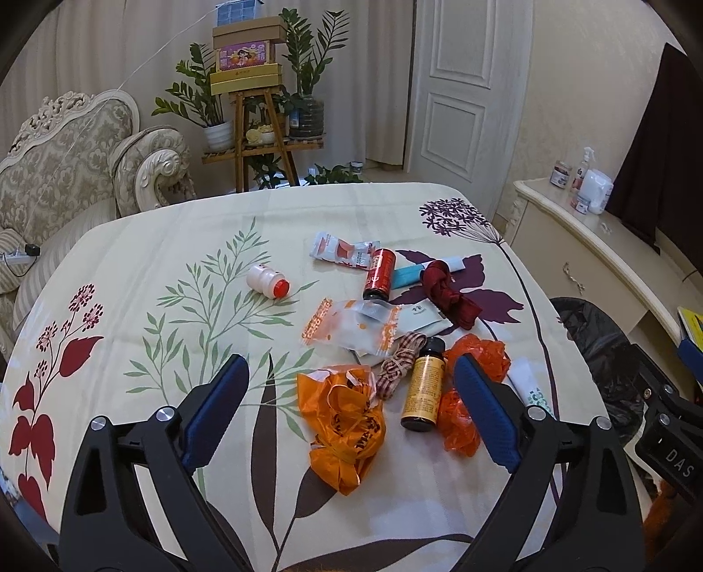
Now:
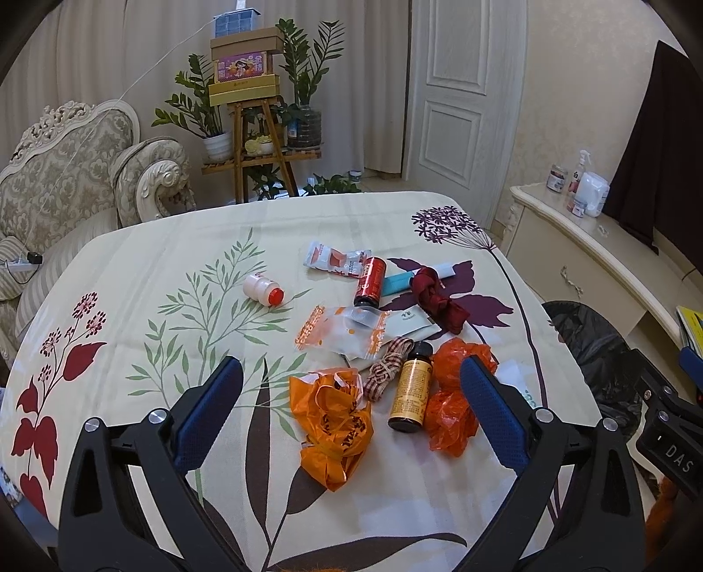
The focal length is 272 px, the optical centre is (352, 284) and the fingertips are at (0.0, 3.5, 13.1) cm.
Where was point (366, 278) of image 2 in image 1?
[376, 270]
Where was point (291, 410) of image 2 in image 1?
[300, 409]
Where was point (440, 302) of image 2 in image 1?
[451, 296]
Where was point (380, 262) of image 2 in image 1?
[390, 254]
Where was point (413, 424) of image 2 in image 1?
[427, 423]
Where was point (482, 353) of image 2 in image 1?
[497, 350]
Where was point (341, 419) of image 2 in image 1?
[354, 420]
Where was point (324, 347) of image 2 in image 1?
[332, 342]
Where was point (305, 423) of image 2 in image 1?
[314, 423]
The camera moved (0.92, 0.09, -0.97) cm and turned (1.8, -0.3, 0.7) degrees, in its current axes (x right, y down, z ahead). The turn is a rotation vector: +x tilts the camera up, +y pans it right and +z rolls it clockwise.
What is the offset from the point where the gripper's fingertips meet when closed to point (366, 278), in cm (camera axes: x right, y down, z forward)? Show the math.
Match in image 1: (376, 270)
Lens distortion: small
With the camera's turn undone = (376, 270) rotated by (-1.8, 0.3, -0.7) degrees = (377, 278)
Disparity in x = 377 - 366 = 11 px
Pixels from centre = 377 - 352 = 25 px
Depth = (focal length * move right - pixels from centre * move ahead) / disparity = (272 * 0.92 - 25 * (-0.97)) / 11 = (250.24 - (-24.25)) / 11 = 274.49 / 11 = 25.0 cm
Right of the camera = (x - centre x) * depth / focal length = (366 - 352) * 25.0 / 272 = 1.3 cm
Down from the camera = (y - centre y) * depth / focal length = (278 - 284) * 25.0 / 272 = -0.6 cm
From the fingertips = (right, down, depth) - fingertips = (1.3, -0.6, 25.0) - (0.0, 3.5, 13.1) = (1.3, -4.1, 11.9) cm
Between the fingers? no
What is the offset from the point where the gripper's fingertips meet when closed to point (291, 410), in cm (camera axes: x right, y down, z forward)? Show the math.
Match in image 1: (300, 409)
Lens distortion: too large to triangulate
Depth by eye: about 17.0 cm
Right of the camera: about -4.2 cm
Down from the camera: about 8.7 cm
From the fingertips = (right, down, depth) - fingertips = (-4.2, 8.7, 17.0) - (0.0, 3.5, 13.1) = (-4.2, 5.2, 3.9) cm
Between the fingers? no
